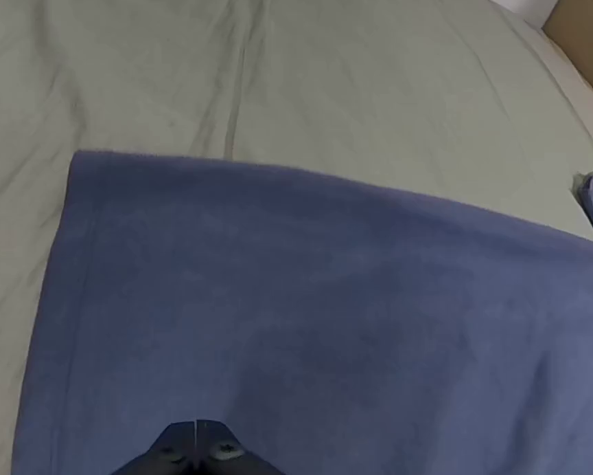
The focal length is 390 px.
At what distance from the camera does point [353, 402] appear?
6.3 inches.
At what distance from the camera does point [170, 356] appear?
5.7 inches.
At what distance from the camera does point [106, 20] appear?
10.5 inches.
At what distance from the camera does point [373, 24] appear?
15.8 inches.
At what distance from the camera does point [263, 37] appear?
12.1 inches.
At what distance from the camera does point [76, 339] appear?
5.3 inches.
